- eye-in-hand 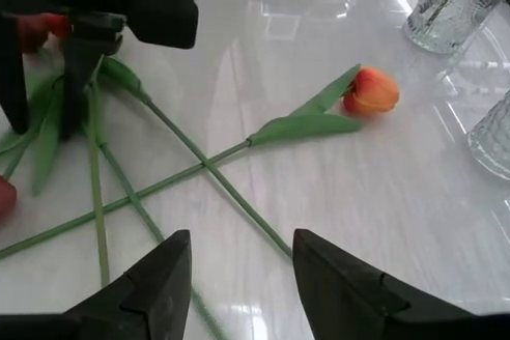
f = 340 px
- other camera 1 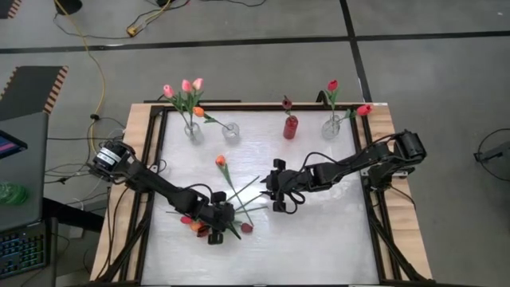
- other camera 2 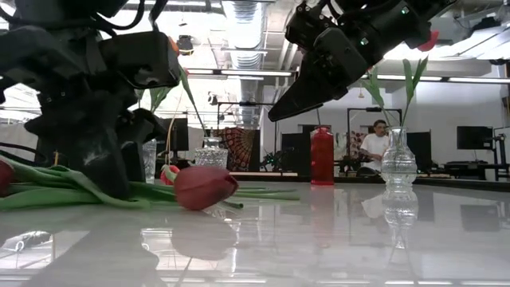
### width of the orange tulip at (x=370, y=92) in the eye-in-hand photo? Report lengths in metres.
about 0.040m

